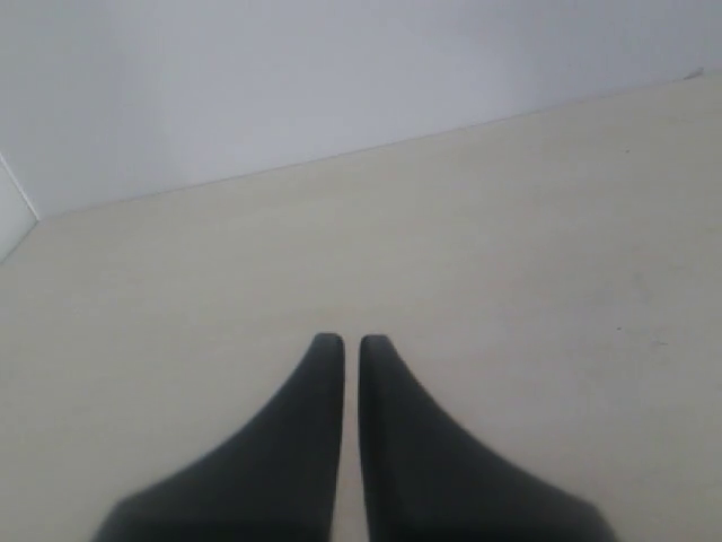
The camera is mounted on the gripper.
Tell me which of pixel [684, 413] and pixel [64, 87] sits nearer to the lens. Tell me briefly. Pixel [684, 413], it seems.
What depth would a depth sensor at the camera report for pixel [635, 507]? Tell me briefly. About 25.7 centimeters from the camera.
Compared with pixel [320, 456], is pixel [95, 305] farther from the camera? Yes
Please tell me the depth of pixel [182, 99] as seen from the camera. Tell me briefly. 61.4 centimeters or so.
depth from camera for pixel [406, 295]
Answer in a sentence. It's 42.1 centimeters away.
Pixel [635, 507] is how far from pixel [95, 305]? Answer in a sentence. I get 45.4 centimeters.
